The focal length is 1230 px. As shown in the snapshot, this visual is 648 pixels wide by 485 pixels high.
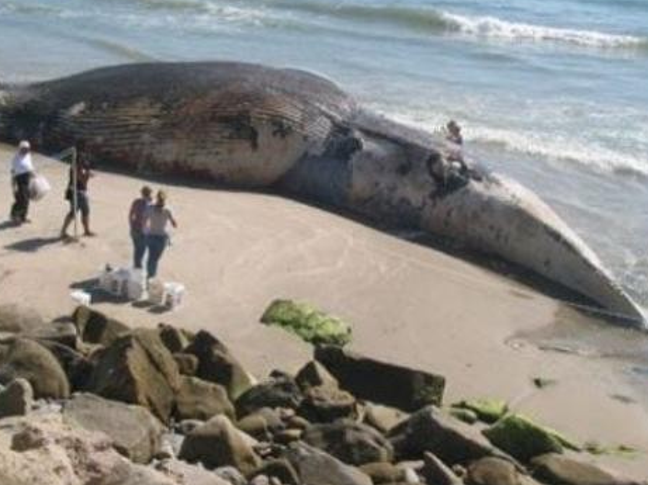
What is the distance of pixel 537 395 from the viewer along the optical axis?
45.3 feet

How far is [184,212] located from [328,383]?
261 inches

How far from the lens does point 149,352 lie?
11.3 metres

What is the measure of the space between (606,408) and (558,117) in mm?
15481

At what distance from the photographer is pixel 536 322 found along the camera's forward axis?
638 inches

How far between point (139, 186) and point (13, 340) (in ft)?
26.7

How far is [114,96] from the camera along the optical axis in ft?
68.2

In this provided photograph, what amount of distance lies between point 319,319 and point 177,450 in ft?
14.9

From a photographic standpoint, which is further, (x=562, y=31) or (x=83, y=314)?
(x=562, y=31)

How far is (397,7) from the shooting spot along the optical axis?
45.5 metres

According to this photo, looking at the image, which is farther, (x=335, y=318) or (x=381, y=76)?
(x=381, y=76)

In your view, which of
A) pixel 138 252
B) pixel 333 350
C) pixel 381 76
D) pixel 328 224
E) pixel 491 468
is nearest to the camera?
pixel 491 468

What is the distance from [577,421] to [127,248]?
6.42 metres

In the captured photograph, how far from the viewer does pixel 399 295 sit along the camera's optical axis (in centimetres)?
1624

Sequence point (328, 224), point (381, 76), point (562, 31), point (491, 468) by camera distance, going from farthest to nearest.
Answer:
point (562, 31), point (381, 76), point (328, 224), point (491, 468)

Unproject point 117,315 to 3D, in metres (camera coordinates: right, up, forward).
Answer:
(-2.35, -0.83, 14.11)

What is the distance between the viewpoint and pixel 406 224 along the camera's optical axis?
1932 centimetres

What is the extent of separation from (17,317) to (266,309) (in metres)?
3.07

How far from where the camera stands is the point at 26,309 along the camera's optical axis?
13325 mm

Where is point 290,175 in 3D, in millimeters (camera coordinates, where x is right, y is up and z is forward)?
(-553, 1106, 20197)

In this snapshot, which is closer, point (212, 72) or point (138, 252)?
point (138, 252)

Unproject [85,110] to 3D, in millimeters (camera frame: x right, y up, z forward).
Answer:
(-4039, 2235, 20886)

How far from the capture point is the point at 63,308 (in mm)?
14141
